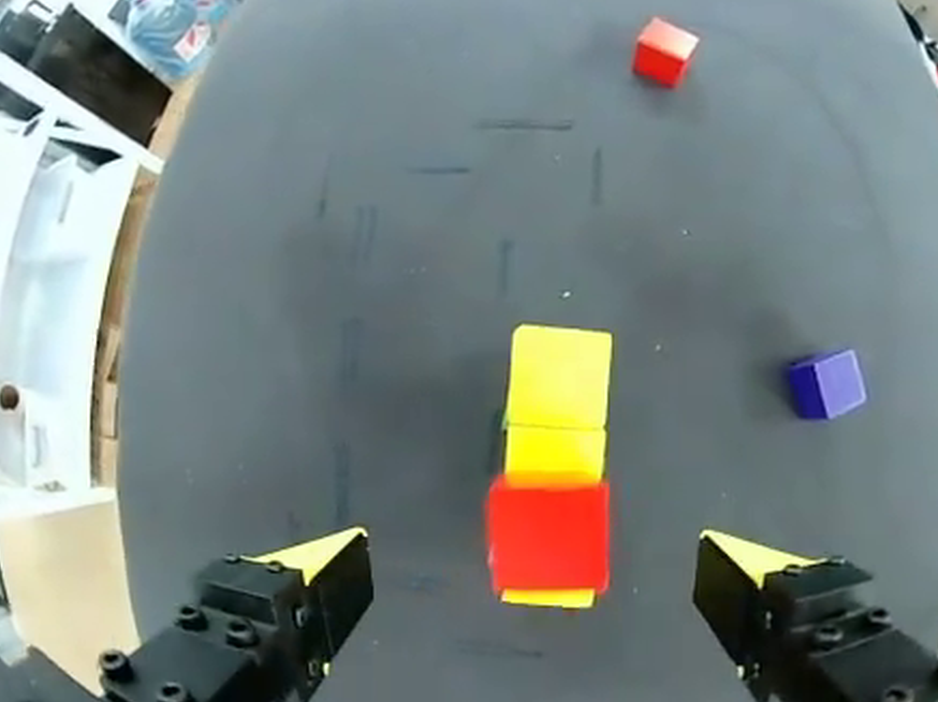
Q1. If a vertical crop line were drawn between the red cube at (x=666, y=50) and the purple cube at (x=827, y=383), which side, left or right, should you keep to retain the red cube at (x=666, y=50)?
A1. left

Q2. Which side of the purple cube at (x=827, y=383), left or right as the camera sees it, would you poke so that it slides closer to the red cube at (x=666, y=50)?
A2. right

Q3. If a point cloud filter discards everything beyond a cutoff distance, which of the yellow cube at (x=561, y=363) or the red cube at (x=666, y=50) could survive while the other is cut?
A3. the yellow cube

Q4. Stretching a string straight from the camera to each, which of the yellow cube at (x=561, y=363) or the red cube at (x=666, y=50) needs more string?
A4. the red cube

